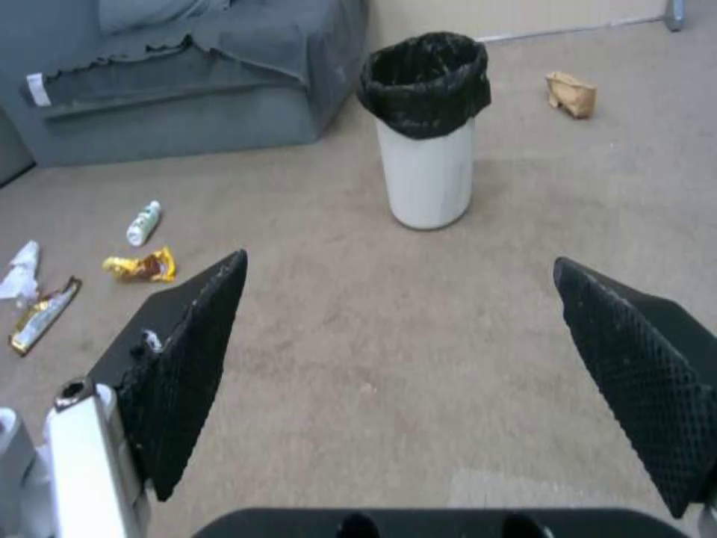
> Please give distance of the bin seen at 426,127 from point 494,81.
Estimated: 75.5 centimeters.
